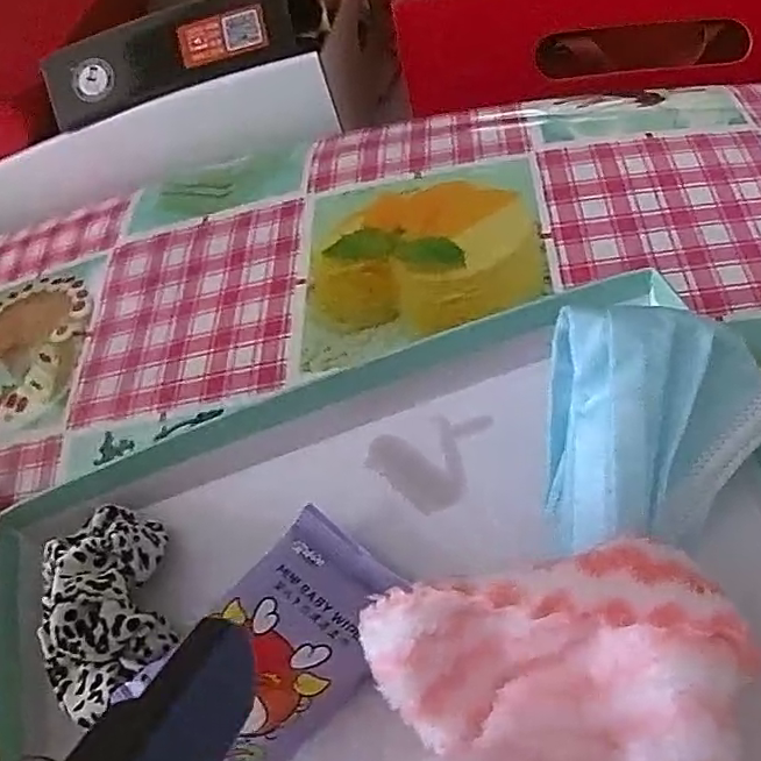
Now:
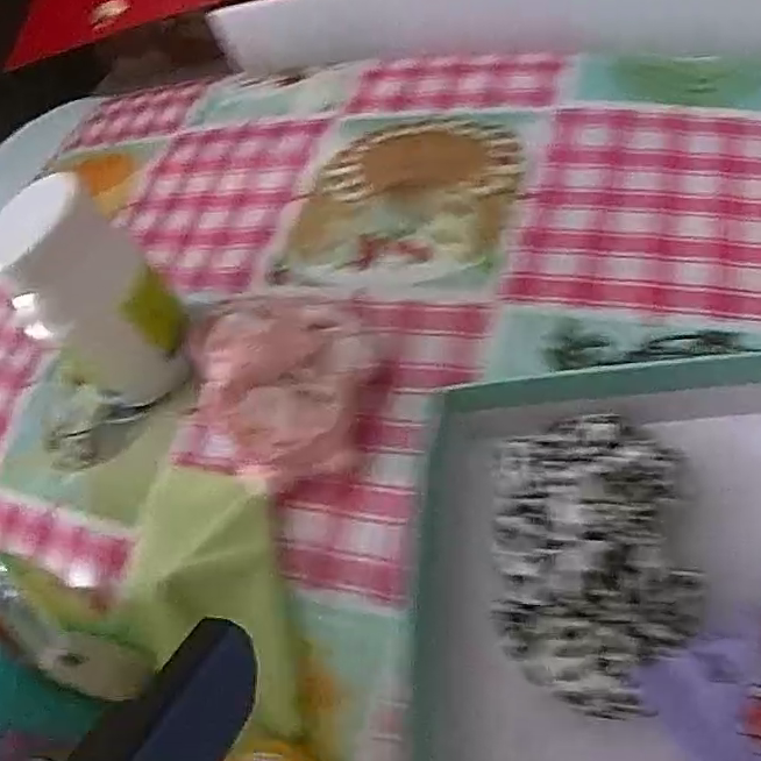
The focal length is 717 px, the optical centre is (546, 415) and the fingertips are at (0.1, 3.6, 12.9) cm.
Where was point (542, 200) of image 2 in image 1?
[99, 334]
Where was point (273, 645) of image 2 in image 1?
out of view
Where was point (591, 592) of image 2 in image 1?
[71, 642]
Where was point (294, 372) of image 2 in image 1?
out of view
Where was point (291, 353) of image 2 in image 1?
out of view
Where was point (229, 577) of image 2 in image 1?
out of view
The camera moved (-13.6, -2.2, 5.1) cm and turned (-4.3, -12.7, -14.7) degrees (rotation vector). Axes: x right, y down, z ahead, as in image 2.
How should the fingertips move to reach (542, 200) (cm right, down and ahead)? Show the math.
Same point in image 1: (99, 334)
Lens distortion: too large to triangulate
Estimated depth ≈ 30.7 cm
Right of the camera ≈ -0.1 cm
Down from the camera ≈ -9.5 cm
From the fingertips = (right, down, depth) - fingertips = (-0.1, -9.5, 30.7) - (0.1, 3.6, 12.9) = (-0.2, -13.1, 17.8) cm
Between the fingers? no
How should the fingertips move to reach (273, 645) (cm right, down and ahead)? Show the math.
Same point in image 1: out of view, so can't triangulate
Estimated depth ≈ 21.3 cm
Right of the camera ≈ -8.9 cm
Down from the camera ≈ 7.5 cm
From the fingertips = (right, down, depth) - fingertips = (-8.9, 7.5, 21.3) - (0.1, 3.6, 12.9) = (-9.0, 3.9, 8.4) cm
Between the fingers? no
